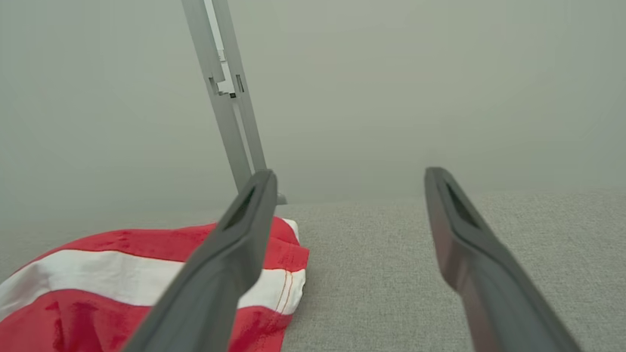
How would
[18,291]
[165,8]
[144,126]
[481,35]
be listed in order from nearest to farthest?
1. [18,291]
2. [481,35]
3. [165,8]
4. [144,126]

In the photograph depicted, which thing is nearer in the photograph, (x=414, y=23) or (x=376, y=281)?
(x=376, y=281)

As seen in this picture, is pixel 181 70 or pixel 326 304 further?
pixel 181 70

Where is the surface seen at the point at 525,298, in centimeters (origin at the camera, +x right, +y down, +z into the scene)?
(3.9, 2.3, 6.8)

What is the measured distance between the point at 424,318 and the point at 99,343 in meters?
0.237

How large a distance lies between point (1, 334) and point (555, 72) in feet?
2.602

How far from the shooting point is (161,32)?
72.2cm

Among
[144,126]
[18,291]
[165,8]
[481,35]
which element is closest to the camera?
[18,291]

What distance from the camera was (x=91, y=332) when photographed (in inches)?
10.94

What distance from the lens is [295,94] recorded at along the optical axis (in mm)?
732

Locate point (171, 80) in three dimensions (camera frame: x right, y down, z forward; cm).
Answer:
(-28.5, -19.5, 76.3)

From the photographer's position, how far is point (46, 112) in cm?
83.2

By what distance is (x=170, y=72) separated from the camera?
756 mm

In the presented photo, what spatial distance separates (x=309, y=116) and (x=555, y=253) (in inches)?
20.22

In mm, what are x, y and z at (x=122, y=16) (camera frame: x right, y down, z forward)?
(-367, -308, 719)

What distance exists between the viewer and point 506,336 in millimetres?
64

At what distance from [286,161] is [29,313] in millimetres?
556

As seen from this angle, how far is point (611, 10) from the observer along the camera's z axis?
560 millimetres

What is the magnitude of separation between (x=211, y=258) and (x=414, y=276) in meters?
0.283

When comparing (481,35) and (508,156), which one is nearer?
(481,35)

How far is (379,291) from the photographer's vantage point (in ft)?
1.057

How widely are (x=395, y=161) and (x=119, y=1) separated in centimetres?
62.0

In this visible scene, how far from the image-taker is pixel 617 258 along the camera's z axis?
0.308m
